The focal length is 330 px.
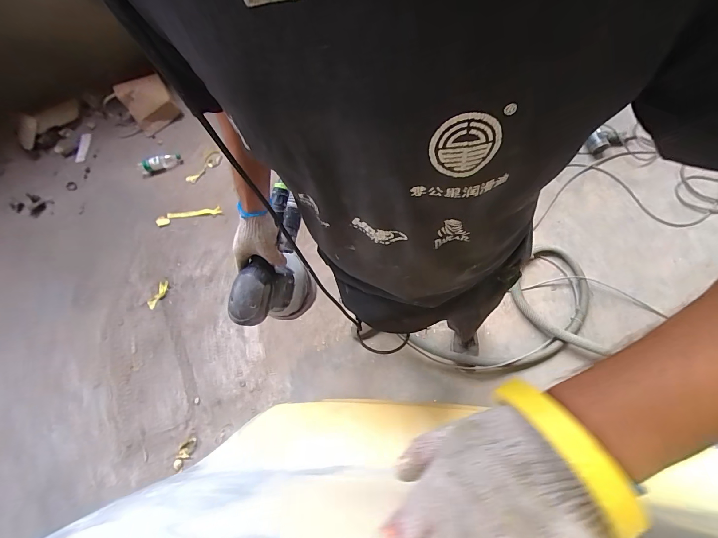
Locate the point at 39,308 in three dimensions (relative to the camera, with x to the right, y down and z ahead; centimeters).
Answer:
(-126.3, 15.7, 131.0)

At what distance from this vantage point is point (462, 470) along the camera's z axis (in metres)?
0.185

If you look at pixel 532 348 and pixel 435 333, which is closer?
pixel 532 348

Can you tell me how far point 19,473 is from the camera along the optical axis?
1191mm

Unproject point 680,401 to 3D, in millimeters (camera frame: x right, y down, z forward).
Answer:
(151, 62, 155)

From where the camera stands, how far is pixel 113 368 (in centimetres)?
119.8

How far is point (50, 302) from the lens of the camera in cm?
134.6

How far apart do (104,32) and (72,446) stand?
62.10 inches

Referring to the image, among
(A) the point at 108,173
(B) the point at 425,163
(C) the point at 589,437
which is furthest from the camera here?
(A) the point at 108,173

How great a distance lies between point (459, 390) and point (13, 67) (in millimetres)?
2034

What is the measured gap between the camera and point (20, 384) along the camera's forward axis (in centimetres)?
120.6

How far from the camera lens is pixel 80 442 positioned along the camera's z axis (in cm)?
112.8

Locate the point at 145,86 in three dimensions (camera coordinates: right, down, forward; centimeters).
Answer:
(-86.8, -74.2, 134.6)

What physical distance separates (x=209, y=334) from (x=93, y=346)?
47.8 centimetres

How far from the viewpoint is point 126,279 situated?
127.9cm

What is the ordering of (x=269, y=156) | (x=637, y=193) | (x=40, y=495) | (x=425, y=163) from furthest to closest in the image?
(x=40, y=495) > (x=637, y=193) > (x=269, y=156) > (x=425, y=163)

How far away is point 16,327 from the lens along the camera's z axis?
4.154 ft

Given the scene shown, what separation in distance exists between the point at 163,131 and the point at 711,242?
1870mm

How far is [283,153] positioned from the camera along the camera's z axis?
25.0 centimetres

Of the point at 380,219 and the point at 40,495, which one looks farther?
the point at 40,495

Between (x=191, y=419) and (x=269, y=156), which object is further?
(x=191, y=419)

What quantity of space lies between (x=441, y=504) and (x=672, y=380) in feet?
0.427

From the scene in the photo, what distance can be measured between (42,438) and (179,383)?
1.604ft
